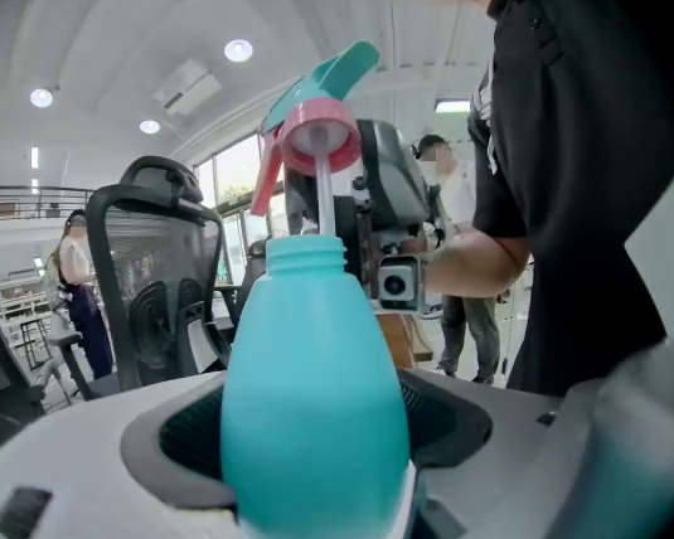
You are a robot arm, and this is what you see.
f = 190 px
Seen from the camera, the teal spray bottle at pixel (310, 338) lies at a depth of 0.2ft.
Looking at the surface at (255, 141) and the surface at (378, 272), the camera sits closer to the surface at (378, 272).
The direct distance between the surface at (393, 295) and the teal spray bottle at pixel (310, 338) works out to 0.3ft.
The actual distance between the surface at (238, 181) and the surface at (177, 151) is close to 7.1ft.
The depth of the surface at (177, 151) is 12.3ft.
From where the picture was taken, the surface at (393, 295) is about 0.5ft away.
